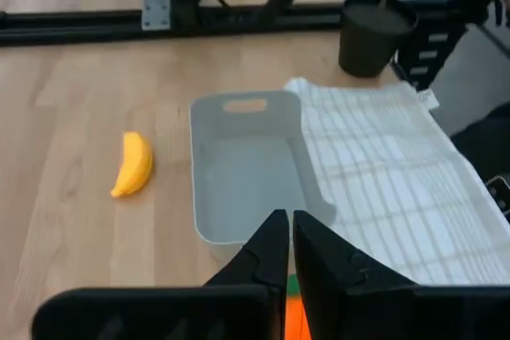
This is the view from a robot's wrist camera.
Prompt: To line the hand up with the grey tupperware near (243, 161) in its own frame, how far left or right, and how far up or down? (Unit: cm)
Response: The in-plane displacement from the gripper axis to the grey tupperware near (243, 161) amounts to 4.1 cm to the left and 7.2 cm down.

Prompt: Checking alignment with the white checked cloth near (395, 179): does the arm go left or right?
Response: Right, that's it.

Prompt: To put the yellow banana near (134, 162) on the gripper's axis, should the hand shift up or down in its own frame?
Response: In the gripper's own frame, pointing straight at the yellow banana near (134, 162) requires the gripper to move down.

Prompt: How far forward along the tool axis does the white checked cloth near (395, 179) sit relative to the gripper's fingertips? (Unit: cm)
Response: The white checked cloth near (395, 179): 26.7 cm.

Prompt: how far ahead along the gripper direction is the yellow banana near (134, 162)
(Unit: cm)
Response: It's 25.8 cm.

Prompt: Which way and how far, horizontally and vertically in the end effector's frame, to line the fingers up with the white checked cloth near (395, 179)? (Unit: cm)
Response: Shift 15.5 cm to the right and 8.5 cm down.

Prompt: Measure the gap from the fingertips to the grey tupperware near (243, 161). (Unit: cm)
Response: 30.9 cm, roughly.

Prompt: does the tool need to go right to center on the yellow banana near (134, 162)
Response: No

